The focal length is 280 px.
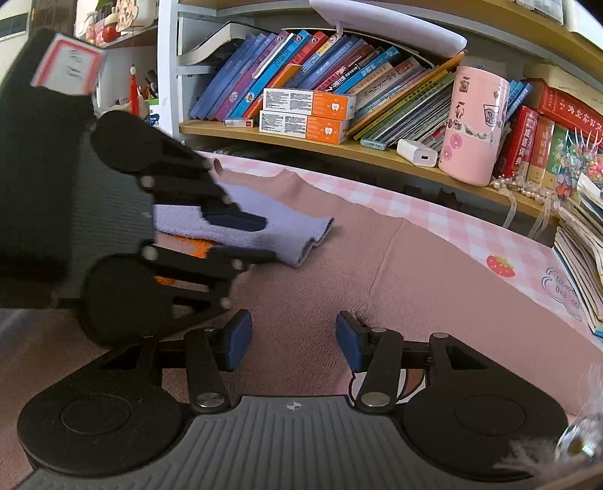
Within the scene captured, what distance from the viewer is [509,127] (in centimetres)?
31.4

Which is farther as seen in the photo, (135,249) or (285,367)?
(285,367)

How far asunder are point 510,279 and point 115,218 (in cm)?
32.3

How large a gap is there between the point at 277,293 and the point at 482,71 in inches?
14.41

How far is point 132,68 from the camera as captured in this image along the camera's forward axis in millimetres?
480

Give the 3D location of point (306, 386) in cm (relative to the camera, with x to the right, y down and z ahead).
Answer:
(0.7, 7.3, 13.8)

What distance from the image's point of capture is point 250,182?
1.115 feet

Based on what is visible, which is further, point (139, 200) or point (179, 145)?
point (179, 145)

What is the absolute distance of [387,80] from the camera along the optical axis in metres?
0.37

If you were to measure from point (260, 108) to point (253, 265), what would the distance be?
0.38 meters

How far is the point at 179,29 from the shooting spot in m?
0.41

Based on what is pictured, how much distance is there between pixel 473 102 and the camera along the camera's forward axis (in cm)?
26.9

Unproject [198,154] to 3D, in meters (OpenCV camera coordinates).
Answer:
(-0.062, -0.064, 0.173)

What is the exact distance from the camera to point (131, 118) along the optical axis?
129 mm

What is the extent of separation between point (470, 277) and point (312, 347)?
156 millimetres

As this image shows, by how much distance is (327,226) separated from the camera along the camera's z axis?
9.95 inches

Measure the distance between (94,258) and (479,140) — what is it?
407 mm

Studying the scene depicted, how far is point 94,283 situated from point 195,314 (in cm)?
5.7

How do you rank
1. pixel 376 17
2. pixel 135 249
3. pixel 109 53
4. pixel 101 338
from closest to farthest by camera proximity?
1. pixel 101 338
2. pixel 135 249
3. pixel 376 17
4. pixel 109 53

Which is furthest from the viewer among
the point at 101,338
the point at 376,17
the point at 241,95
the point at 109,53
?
the point at 109,53

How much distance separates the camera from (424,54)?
323 mm

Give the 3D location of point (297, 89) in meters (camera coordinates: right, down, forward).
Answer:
(0.008, -0.252, 0.390)

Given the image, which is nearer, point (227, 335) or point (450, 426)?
point (450, 426)
